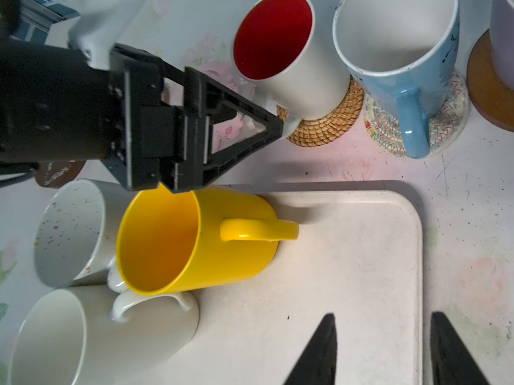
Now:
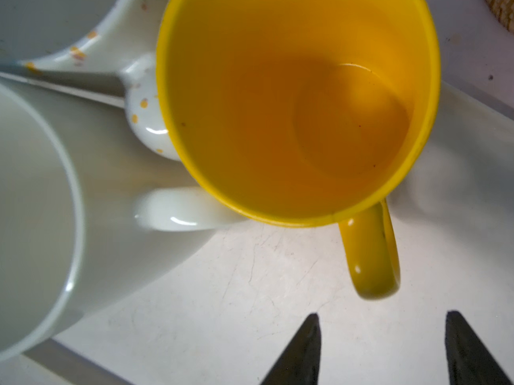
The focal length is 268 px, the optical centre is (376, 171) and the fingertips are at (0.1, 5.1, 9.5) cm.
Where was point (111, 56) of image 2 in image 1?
[101, 262]
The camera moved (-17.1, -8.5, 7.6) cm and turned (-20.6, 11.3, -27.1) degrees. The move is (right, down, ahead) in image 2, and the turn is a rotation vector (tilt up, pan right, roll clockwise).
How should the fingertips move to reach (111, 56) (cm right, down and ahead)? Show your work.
In image 1: (101, 262)
Lens distortion: small
With the camera's turn undone = (101, 262) rotated by (20.6, -11.3, 27.1) degrees = (-42, -16)
Disparity in x = -42 - 111 = -153 px
Pixels from centre = -42 - 376 = -418 px
Depth = (focal length * move right - pixels from centre * move ahead) / disparity = (268 * (-17.1) - (-418) * 7.6) / (-153) = (-4582.8 - (-3176.8)) / (-153) = -1406 / (-153) = 9.2 cm
Right of the camera ≈ -9.1 cm
Down from the camera ≈ -3.7 cm
From the fingertips = (right, down, depth) - fingertips = (-9.1, -3.7, 9.2) - (0.1, 5.1, 9.5) = (-9.2, -8.8, -0.3) cm
Between the fingers? no
